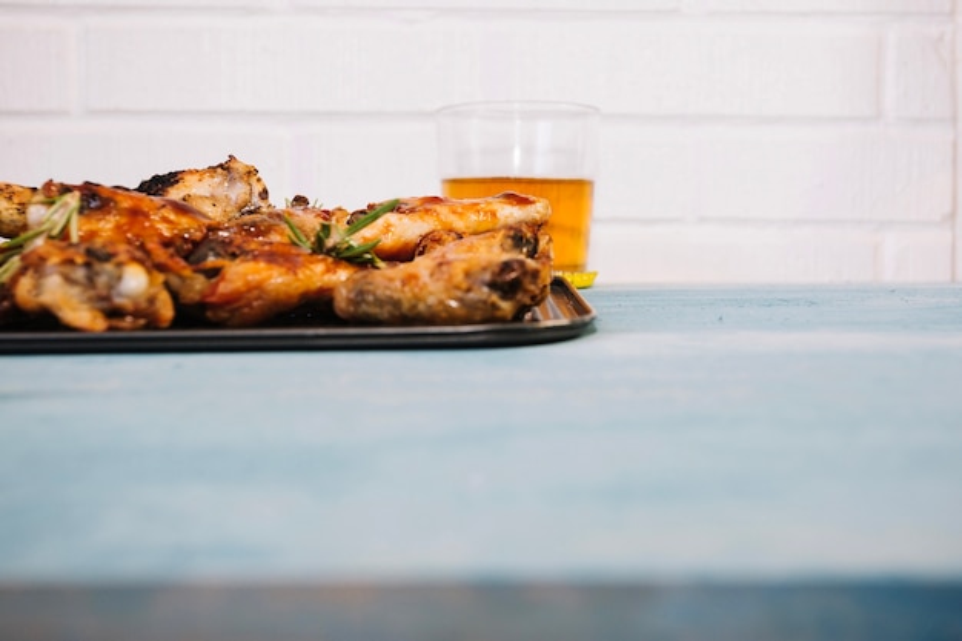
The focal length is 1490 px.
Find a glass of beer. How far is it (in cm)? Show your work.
Pixel: (526, 163)
Edge pixels: (441, 108), (590, 208)
Span in pixels = √((590 − 441)² + (208 − 108)²) = 179 px
True span ≈ 9.3 cm
Depth = focal length × true span / span in pixels = 1490 × 9.3 / 179 = 77.4 cm
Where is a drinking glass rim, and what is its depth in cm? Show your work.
Pixel: (520, 108)
Edge pixels: (435, 109), (598, 108)
Span in pixels = √((598 − 435)² + (109 − 108)²) = 163 px
True span ≈ 8.6 cm
Depth = focal length × true span / span in pixels = 1490 × 8.6 / 163 = 78.6 cm
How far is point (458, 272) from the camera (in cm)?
52.4
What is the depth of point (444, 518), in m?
0.373
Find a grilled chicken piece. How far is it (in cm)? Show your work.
Pixel: (441, 219)
Edge pixels: (335, 223), (549, 205)
Span in pixels = √((549 − 335)² + (223 − 205)²) = 215 px
True span ≈ 9.2 cm
Depth = focal length × true span / span in pixels = 1490 × 9.2 / 215 = 63.8 cm
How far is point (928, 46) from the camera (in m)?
0.904
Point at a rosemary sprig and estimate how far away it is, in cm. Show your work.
Pixel: (341, 237)
Edge pixels: (294, 243), (397, 205)
Span in pixels = √((397 − 294)² + (243 − 205)²) = 110 px
True span ≈ 4.2 cm
Depth = focal length × true span / span in pixels = 1490 × 4.2 / 110 = 56.9 cm
